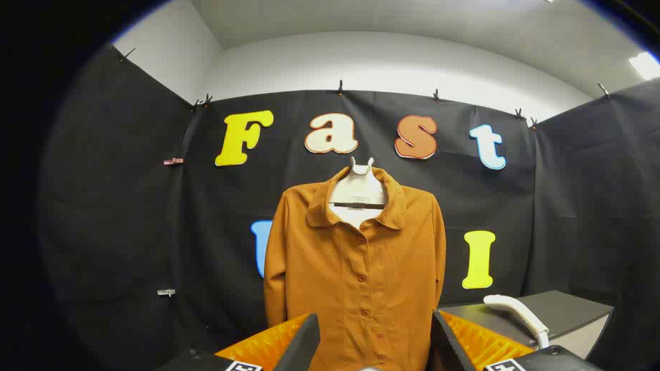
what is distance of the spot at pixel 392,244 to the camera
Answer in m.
0.491 m

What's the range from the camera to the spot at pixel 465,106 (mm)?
1045 mm

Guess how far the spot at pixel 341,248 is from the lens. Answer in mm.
497 mm

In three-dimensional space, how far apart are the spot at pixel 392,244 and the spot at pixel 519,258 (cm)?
88.4 cm

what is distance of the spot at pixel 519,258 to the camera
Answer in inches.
32.0 in

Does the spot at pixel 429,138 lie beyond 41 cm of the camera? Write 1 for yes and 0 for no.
1

